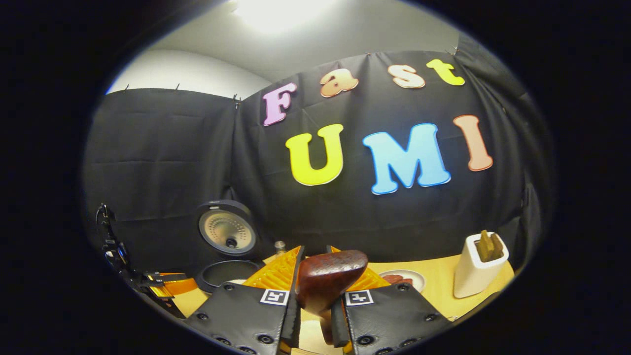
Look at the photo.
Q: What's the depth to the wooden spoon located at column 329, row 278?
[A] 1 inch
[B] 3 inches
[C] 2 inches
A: C
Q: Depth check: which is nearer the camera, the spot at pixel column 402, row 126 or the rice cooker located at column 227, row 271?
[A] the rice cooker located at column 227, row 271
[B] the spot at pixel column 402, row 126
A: A
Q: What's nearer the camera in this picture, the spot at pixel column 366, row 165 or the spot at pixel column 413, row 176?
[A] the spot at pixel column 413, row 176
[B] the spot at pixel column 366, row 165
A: A
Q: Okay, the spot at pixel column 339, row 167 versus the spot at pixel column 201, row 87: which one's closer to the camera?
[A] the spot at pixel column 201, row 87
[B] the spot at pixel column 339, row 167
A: B
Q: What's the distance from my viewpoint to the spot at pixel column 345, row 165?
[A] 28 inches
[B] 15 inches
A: A
